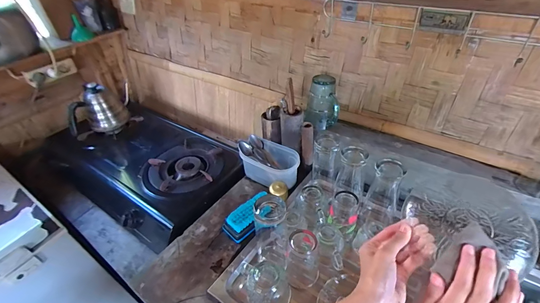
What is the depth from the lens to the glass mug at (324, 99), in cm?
68.9
